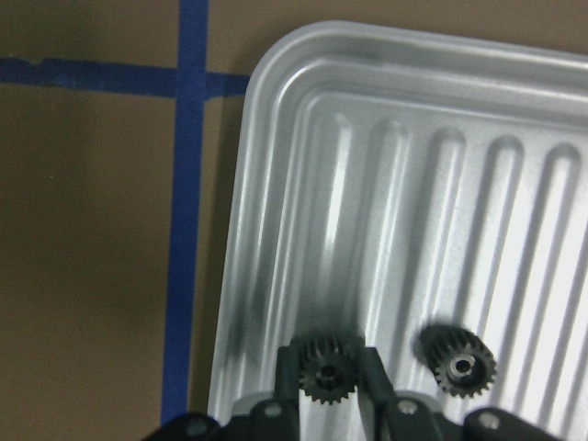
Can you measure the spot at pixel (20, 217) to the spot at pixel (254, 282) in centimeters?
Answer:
8.9 cm
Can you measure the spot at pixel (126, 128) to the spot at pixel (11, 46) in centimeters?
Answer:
4.8 cm
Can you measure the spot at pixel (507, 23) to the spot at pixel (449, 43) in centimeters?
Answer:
2.7 cm
